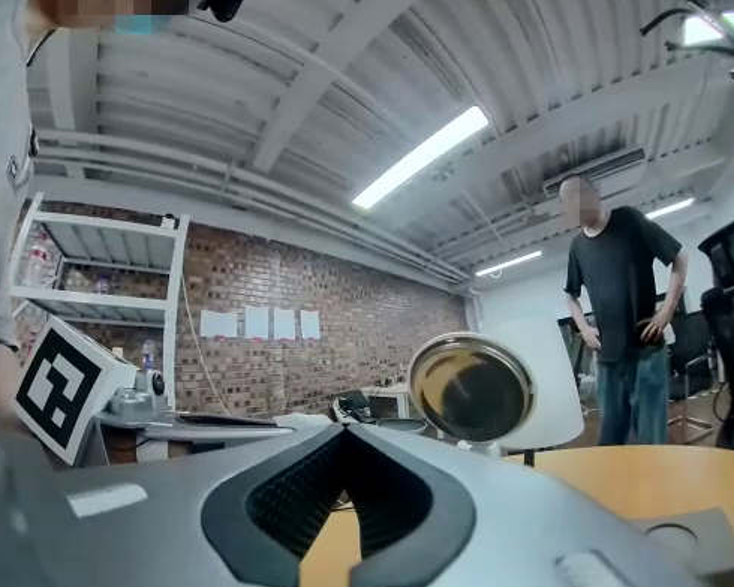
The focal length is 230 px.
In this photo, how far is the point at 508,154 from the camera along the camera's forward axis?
182.1 centimetres

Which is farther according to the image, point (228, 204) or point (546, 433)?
point (228, 204)

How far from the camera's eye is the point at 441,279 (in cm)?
464.6

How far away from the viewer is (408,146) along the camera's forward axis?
2012 mm

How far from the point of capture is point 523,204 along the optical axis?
9.285 feet

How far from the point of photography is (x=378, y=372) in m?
2.73

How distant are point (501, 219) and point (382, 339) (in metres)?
2.48

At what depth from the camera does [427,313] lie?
12.973 feet

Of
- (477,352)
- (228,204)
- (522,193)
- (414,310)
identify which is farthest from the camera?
(414,310)

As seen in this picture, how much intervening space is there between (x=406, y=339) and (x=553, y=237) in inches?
139.06

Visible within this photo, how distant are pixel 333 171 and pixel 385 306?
72.13 inches

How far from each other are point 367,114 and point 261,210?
4.571 ft

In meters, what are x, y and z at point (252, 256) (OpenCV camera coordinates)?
(-1.083, -0.365, 2.010)

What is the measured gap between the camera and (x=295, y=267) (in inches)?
92.05

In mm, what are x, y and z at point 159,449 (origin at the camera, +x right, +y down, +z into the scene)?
(-113, 84, 78)

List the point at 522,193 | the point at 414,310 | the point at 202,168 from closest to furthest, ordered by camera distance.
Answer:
the point at 202,168
the point at 522,193
the point at 414,310

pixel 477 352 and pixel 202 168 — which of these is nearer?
pixel 477 352

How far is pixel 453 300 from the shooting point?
4.92m

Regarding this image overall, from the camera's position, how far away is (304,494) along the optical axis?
65 mm

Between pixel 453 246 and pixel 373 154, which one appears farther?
pixel 453 246

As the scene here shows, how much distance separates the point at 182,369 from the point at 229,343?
43.0 centimetres

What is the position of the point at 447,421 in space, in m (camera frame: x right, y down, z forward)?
(0.089, 0.137, 0.218)

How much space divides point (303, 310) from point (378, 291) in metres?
1.23
